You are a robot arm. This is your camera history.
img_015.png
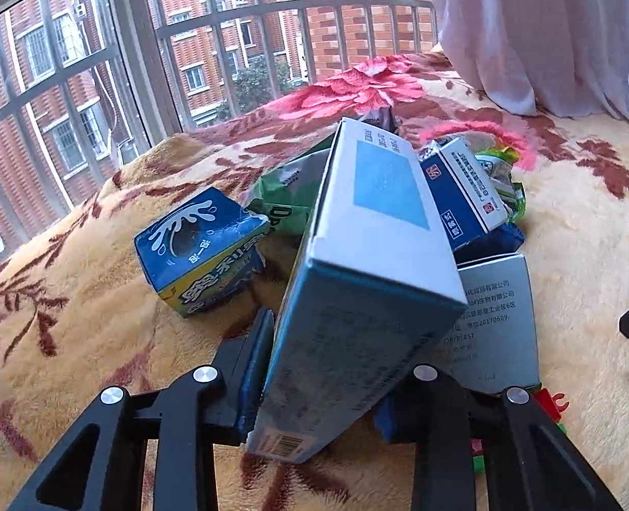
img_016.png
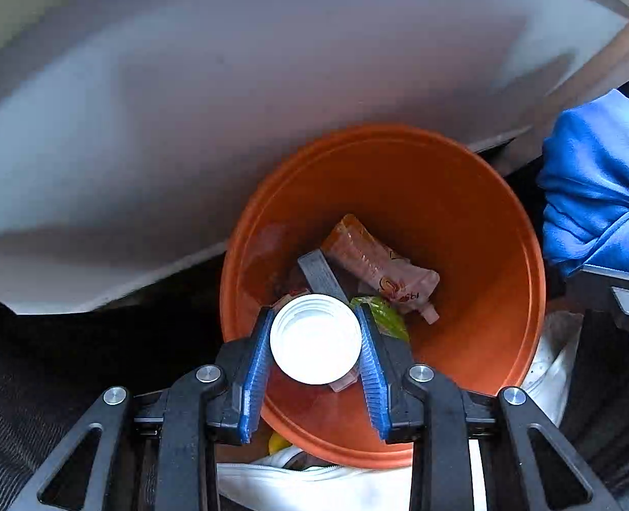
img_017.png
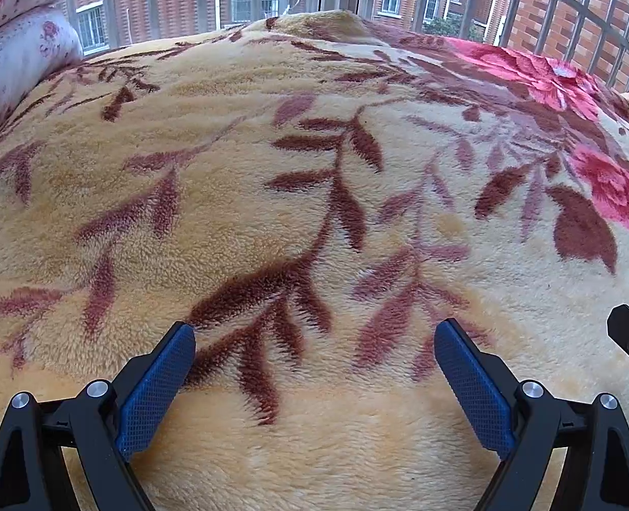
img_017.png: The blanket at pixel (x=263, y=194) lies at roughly 16cm from the camera.
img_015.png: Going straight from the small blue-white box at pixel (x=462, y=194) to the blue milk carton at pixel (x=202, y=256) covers 15cm.
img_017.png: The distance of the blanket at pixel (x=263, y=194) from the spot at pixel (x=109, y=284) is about 9cm.
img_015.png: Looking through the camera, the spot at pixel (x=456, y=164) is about 14cm away.
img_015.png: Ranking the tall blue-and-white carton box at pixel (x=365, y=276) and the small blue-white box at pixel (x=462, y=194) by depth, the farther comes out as the small blue-white box.
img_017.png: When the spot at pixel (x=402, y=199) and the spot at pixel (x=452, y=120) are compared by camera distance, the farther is the spot at pixel (x=452, y=120).
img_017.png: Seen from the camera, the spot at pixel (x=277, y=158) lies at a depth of 18cm.
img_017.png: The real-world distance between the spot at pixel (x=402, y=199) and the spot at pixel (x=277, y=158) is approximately 8cm.
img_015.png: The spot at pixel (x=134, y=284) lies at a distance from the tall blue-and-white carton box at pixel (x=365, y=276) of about 26cm.
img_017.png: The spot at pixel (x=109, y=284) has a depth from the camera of 13cm.
